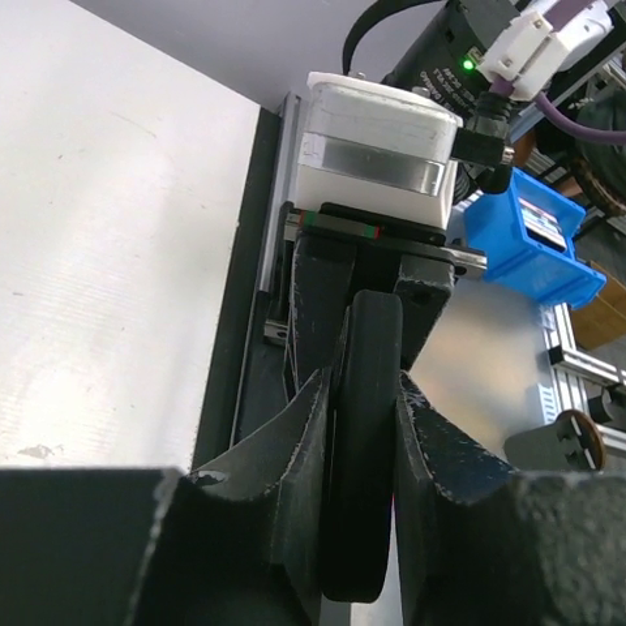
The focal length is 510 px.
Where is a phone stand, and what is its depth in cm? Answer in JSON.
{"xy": [367, 339], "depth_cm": 12.9}
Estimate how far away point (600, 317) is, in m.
2.587
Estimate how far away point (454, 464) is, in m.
0.080
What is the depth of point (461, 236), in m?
0.847
